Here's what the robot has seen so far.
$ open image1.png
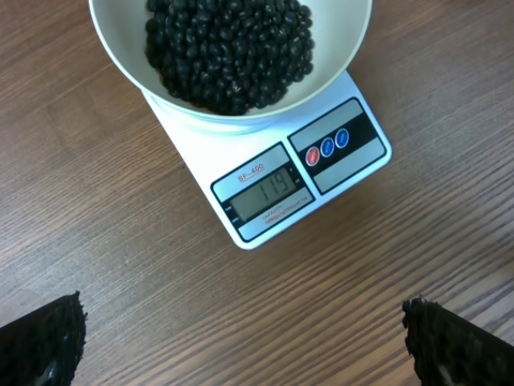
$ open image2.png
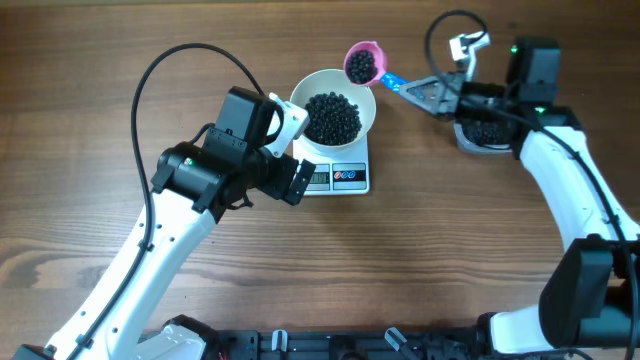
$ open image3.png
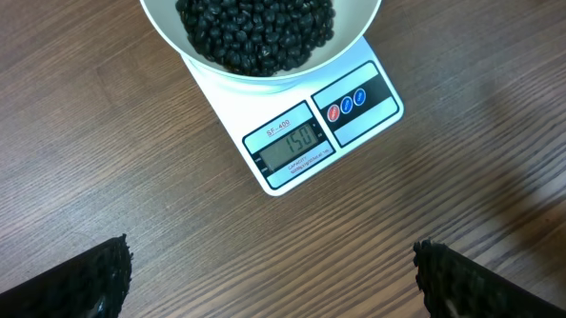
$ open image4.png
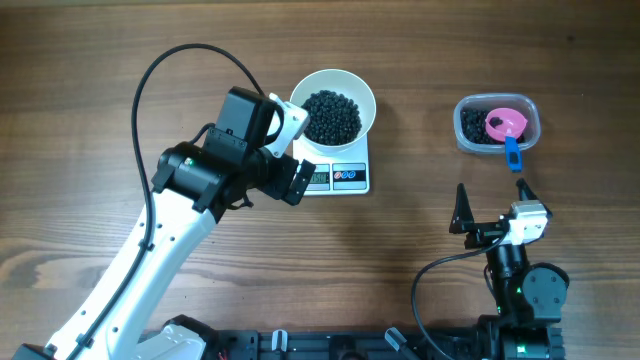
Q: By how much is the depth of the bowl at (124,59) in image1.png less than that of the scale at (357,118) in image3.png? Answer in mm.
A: 76mm.
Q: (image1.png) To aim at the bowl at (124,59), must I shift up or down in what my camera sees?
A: Up.
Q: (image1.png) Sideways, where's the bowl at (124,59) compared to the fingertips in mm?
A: 77mm left.
